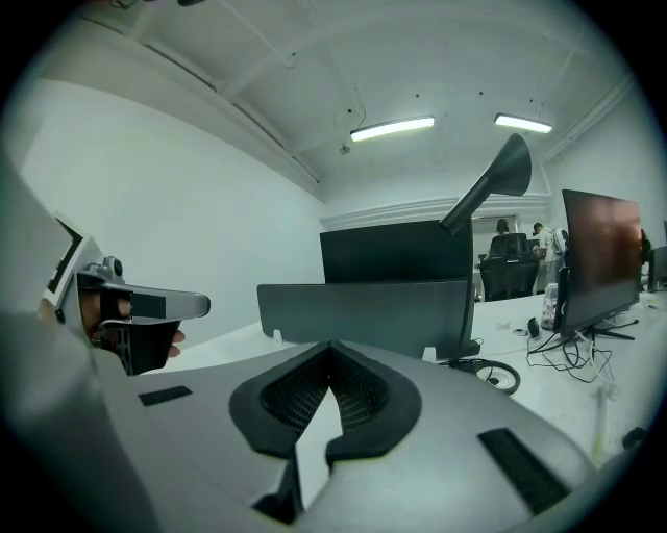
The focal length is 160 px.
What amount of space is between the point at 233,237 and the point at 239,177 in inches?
29.47

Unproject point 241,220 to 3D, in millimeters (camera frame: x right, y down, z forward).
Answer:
(-994, -467, 1557)

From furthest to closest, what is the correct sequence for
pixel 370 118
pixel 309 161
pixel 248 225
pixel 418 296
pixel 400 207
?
pixel 309 161 → pixel 400 207 → pixel 370 118 → pixel 248 225 → pixel 418 296

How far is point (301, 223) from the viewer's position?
2672 mm

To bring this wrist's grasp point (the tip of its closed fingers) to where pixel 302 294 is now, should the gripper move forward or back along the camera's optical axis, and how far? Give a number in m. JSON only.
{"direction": "forward", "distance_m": 0.462}

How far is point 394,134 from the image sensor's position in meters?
2.354

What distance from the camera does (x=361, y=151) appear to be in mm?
2875

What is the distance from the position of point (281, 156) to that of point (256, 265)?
6.902 feet

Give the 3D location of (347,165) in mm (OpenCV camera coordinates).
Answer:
(368, -2299, 3339)

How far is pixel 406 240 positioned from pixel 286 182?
2.439 m

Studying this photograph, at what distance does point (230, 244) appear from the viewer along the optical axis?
1414mm

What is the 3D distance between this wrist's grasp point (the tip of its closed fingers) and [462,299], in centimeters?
45.1

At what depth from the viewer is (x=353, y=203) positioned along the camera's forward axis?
3380 mm

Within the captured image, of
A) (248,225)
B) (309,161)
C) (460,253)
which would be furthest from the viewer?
(309,161)

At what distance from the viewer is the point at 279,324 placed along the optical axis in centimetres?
62.4

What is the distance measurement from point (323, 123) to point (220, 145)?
5.902 ft

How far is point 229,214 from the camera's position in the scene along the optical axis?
55.95 inches

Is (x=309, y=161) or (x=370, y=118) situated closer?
(x=370, y=118)

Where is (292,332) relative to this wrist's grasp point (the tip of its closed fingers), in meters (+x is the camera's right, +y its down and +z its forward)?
(-0.154, 0.233, 0.494)

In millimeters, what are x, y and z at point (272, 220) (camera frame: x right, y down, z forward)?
(-804, -577, 2018)

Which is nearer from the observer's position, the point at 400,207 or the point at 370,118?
the point at 370,118

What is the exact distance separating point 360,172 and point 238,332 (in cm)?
369.6

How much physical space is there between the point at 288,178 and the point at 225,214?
1.526m

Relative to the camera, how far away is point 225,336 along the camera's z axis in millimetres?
662

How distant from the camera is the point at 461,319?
36.0 centimetres

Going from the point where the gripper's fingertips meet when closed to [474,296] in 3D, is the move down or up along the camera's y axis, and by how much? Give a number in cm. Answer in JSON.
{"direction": "down", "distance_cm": 4.2}

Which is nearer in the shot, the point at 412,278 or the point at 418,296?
the point at 418,296
